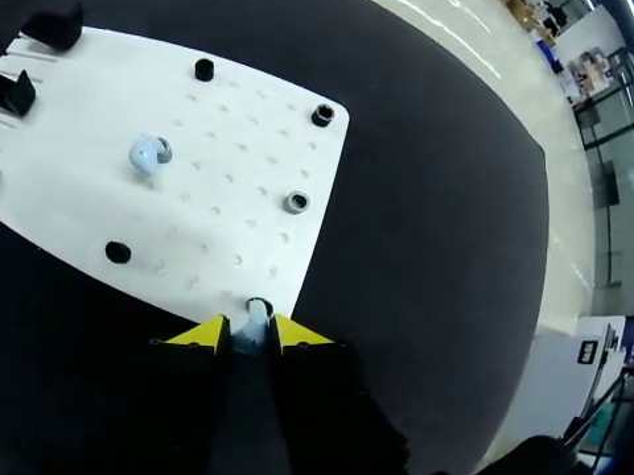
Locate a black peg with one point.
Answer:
[260, 306]

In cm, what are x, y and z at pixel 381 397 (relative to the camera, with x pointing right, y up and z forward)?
(5.3, -11.8, 17.9)

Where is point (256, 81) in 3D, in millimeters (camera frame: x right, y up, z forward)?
(-36, 103, 160)

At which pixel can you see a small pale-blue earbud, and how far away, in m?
[250,330], 0.115 m

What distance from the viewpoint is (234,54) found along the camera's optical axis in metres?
0.158

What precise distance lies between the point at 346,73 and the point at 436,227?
5.44 inches

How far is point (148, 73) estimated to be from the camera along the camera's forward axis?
0.434 ft

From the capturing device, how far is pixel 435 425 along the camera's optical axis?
202 mm

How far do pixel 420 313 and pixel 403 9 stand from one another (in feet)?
1.049

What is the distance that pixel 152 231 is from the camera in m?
0.131

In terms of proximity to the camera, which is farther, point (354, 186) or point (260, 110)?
point (354, 186)

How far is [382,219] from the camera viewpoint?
188 millimetres

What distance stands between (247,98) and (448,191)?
0.174m

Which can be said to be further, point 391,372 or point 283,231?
point 391,372

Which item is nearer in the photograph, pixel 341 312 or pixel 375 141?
pixel 341 312

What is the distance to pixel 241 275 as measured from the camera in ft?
0.485

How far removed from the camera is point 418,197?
203 mm

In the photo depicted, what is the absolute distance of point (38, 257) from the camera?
0.335 feet

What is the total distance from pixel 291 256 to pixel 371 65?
0.570ft
